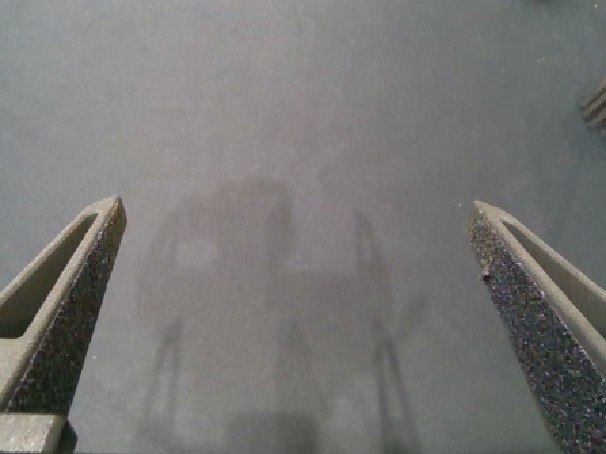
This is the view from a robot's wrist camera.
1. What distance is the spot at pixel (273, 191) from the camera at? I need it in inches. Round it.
Close to 10 in.
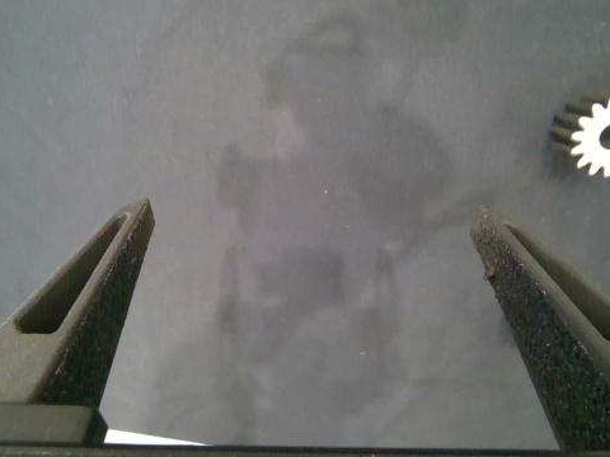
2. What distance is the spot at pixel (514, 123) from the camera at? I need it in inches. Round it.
Close to 10 in.
